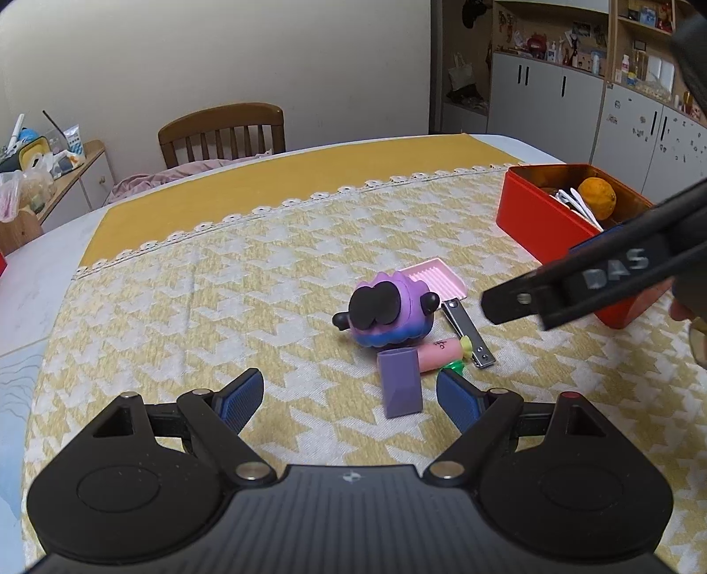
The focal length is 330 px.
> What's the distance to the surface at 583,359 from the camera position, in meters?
approx. 0.194 meters
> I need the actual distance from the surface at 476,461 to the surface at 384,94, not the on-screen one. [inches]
approx. 53.7 inches
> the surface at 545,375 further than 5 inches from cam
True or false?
true
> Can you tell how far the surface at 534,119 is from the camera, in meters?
approx. 1.873 meters
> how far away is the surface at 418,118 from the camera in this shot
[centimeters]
approx. 126.2 centimeters
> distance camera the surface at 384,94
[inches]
approx. 44.8 inches
